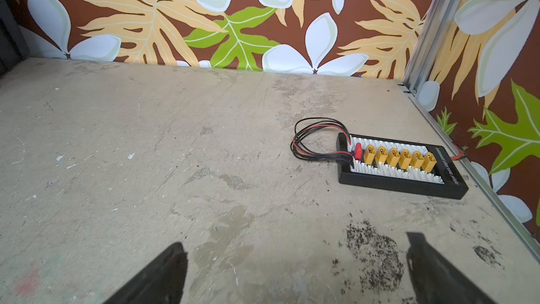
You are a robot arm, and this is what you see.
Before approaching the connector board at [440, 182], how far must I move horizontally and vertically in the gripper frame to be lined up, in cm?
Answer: The gripper should go 16.0 centimetres to the right and 7.9 centimetres down.
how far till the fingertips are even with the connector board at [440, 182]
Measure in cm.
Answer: 13.9 centimetres.
